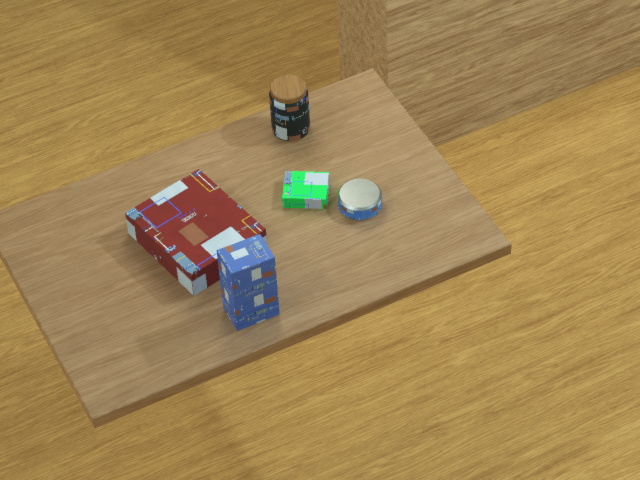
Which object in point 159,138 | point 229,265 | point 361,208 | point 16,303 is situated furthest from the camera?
point 159,138

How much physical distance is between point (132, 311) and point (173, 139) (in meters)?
1.534

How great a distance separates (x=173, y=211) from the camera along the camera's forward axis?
3882 millimetres

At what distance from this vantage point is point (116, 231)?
12.908 feet

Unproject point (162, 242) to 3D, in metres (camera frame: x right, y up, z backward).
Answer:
(-0.294, -0.005, -3.830)

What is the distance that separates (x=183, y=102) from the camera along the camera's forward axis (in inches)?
211.45

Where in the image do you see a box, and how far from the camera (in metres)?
(305, 190), 3.949 metres

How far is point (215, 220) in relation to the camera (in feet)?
12.670

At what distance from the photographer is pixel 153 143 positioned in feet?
17.301

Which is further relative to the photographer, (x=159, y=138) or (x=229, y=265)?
(x=159, y=138)

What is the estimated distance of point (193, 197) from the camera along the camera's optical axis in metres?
3.904

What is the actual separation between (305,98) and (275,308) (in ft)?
1.575

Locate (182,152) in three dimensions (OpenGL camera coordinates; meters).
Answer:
(-0.273, 0.174, -4.070)

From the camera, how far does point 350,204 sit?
3.909 meters

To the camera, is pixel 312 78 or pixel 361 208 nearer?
pixel 361 208

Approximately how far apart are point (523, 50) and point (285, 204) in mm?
1373

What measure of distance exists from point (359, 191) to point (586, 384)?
1.023 meters

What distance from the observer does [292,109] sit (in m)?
4.007
